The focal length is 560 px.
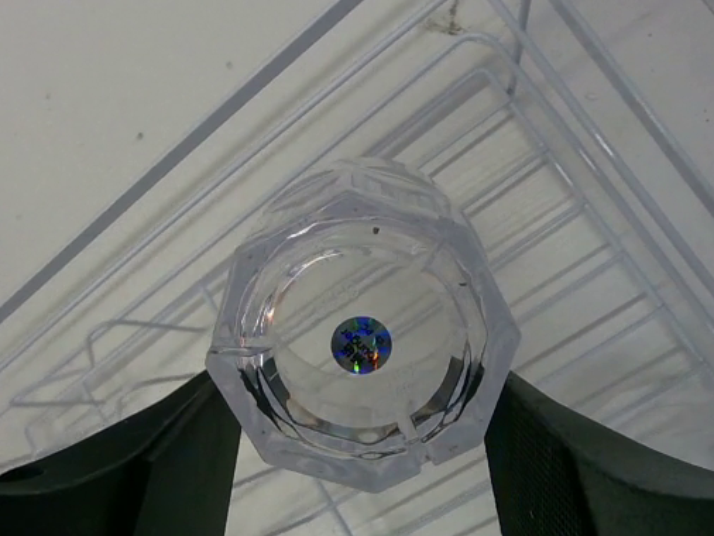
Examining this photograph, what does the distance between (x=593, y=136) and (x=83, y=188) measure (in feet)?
1.036

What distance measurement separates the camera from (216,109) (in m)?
0.337

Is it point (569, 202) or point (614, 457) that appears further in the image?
point (569, 202)

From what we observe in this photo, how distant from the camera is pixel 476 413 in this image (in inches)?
4.58

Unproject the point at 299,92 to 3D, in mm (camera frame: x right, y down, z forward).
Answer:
(-33, -101, 323)

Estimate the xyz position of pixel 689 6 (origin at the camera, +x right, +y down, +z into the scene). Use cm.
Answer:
(15.5, -12.2, 25.8)

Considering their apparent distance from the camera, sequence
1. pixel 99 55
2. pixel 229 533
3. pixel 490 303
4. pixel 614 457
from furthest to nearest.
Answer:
pixel 99 55 → pixel 229 533 → pixel 490 303 → pixel 614 457

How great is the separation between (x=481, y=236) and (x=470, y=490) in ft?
0.440

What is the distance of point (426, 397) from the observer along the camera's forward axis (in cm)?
11.8

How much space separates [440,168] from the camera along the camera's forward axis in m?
0.295

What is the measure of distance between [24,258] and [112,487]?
38.2 cm

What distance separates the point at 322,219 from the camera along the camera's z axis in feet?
0.371

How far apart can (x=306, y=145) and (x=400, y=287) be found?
22.2cm

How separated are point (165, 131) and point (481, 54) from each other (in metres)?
0.197

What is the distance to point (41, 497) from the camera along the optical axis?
0.055 m

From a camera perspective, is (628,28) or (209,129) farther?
(209,129)

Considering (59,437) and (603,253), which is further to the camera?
(59,437)

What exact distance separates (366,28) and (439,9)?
41 mm

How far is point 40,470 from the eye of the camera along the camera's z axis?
0.240ft

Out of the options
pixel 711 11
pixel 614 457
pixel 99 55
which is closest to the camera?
pixel 614 457

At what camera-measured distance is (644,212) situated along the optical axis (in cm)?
26.3

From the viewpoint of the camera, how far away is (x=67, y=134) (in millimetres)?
379

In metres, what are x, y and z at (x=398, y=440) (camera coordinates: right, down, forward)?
(0.009, 0.037, 0.118)
